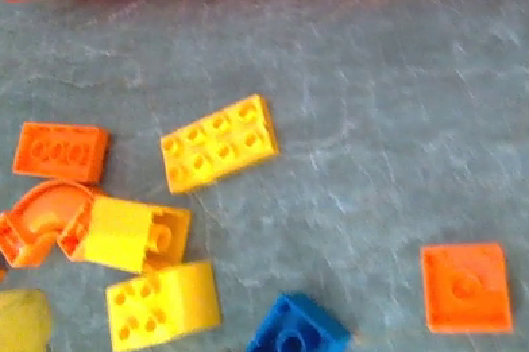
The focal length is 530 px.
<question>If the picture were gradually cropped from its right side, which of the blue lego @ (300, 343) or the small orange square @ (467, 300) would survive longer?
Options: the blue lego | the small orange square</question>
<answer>the blue lego</answer>
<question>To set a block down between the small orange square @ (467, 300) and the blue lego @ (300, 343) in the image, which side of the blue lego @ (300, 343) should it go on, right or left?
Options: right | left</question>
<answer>right</answer>
